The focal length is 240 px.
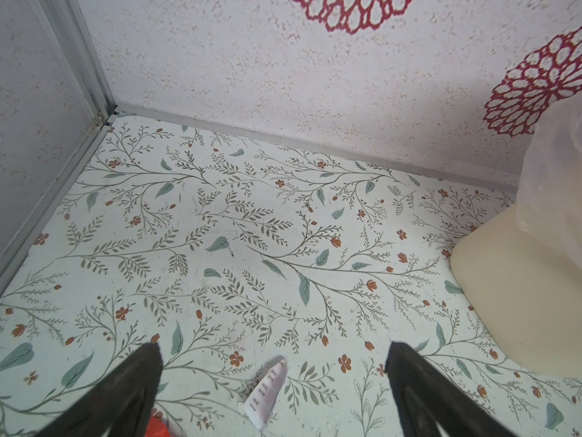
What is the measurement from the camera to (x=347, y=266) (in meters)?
0.361

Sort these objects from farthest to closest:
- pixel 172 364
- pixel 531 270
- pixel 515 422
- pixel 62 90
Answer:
pixel 62 90 → pixel 515 422 → pixel 531 270 → pixel 172 364

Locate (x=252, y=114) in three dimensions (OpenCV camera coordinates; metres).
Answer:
(-0.077, -0.186, 0.462)

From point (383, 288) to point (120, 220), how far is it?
376 millimetres

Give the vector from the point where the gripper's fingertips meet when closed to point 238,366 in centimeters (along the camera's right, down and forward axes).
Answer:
(-5.1, 10.3, 17.4)

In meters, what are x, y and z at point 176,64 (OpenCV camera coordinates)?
(-0.192, -0.240, 0.393)

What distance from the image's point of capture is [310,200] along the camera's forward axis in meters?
0.407

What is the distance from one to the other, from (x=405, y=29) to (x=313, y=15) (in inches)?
5.14

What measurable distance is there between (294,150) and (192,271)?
0.272 metres

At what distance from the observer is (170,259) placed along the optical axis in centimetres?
30.9

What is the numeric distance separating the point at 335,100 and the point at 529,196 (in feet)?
0.981

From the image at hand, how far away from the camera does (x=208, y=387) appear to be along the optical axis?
0.252 metres

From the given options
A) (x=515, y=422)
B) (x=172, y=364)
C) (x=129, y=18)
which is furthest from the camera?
(x=129, y=18)

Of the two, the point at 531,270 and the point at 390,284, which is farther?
the point at 390,284

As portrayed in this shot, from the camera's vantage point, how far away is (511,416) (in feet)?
1.016

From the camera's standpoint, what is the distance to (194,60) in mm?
388

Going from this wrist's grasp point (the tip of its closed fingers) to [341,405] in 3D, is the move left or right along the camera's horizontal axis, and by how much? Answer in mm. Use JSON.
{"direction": "right", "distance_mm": 62}

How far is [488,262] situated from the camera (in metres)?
0.329

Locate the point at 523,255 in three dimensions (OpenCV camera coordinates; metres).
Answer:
(0.253, 0.037, 0.287)

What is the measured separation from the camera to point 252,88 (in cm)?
42.2

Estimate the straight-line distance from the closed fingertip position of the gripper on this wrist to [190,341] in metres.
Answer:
0.220

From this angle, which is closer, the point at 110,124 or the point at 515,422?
the point at 515,422

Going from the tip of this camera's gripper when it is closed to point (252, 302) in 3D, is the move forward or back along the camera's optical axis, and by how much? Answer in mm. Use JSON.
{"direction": "forward", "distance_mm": 212}

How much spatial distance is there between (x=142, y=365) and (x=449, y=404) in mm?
88

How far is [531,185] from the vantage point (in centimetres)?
24.0

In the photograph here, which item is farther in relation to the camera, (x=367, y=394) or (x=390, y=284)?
(x=390, y=284)

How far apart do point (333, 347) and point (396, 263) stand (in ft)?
0.518
